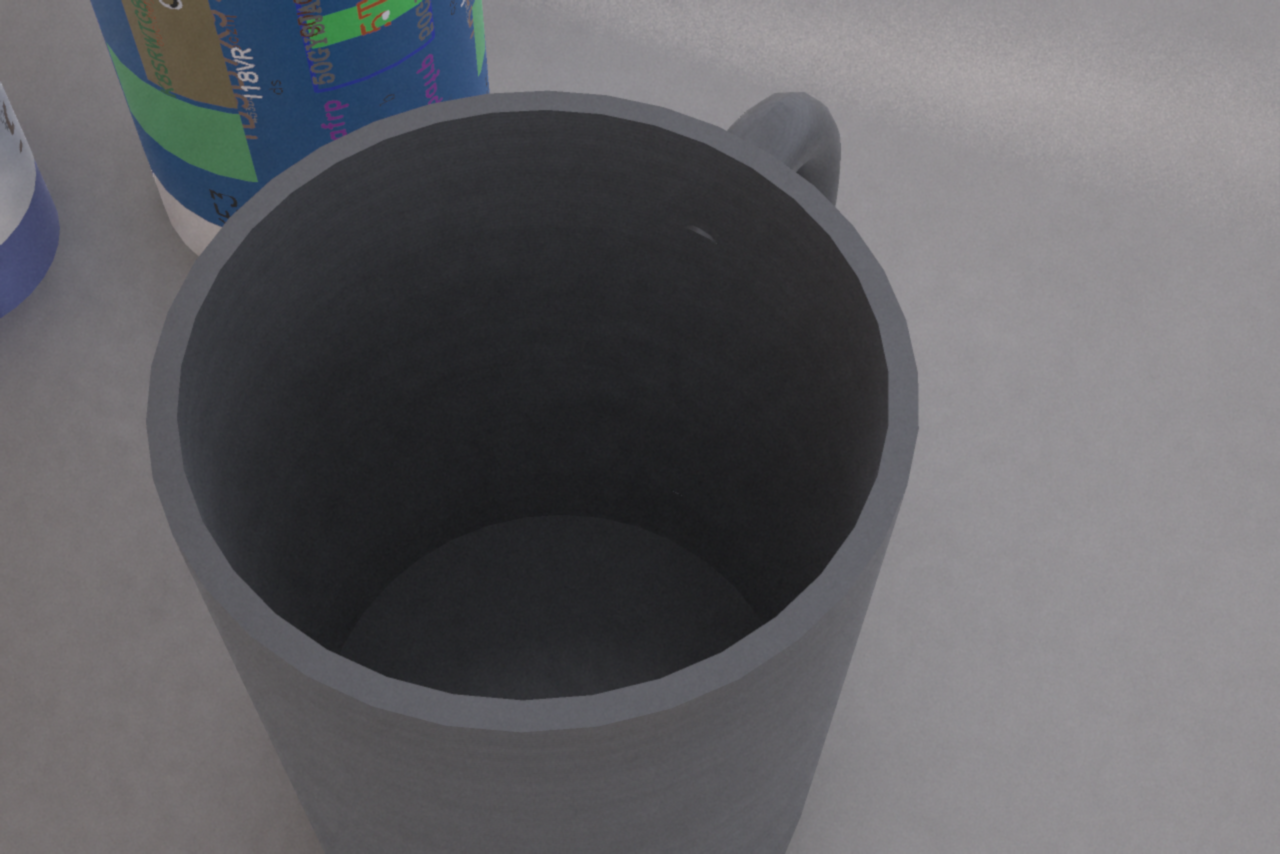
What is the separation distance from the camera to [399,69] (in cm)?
24.9

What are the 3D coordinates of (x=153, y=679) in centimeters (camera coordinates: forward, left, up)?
(24.5, 7.6, -3.9)

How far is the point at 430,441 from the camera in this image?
0.229 m

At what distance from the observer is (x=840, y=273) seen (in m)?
0.171

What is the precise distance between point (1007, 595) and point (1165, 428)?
0.045m

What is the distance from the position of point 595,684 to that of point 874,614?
0.047 m

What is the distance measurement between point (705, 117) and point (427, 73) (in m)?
0.074

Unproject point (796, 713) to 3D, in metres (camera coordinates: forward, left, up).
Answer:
(0.165, -0.016, -0.030)

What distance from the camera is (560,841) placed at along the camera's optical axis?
0.541 ft

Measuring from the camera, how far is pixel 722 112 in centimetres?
31.2

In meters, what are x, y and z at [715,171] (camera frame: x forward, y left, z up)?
(0.179, -0.009, 0.029)

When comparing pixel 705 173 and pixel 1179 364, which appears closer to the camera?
pixel 705 173

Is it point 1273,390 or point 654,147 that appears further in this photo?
point 1273,390

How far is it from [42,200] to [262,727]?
0.355ft

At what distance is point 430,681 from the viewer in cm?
24.1

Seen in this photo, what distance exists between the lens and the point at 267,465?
0.193 m

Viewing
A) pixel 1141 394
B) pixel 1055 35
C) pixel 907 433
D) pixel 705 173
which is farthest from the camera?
pixel 1055 35

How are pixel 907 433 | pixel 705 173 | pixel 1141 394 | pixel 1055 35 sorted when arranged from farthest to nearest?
pixel 1055 35
pixel 1141 394
pixel 705 173
pixel 907 433

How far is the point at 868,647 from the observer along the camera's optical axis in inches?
9.86

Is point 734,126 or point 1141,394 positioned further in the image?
point 1141,394

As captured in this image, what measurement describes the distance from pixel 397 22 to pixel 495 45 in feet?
0.266

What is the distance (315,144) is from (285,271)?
0.081 m

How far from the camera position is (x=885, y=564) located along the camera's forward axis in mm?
258
